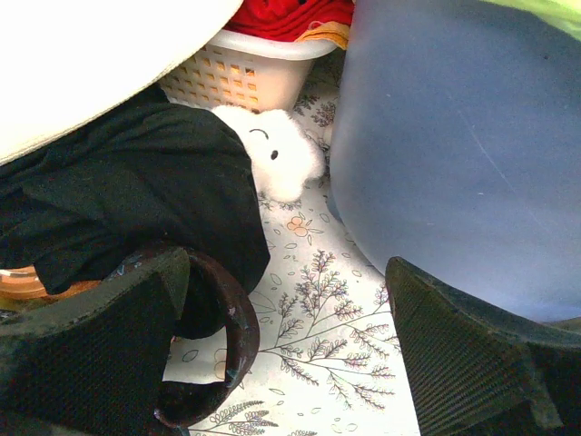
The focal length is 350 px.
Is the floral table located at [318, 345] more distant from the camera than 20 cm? Yes
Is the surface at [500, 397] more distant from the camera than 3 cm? Yes
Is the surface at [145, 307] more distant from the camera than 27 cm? No
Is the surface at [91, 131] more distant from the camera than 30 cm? No
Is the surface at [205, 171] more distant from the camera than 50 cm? No
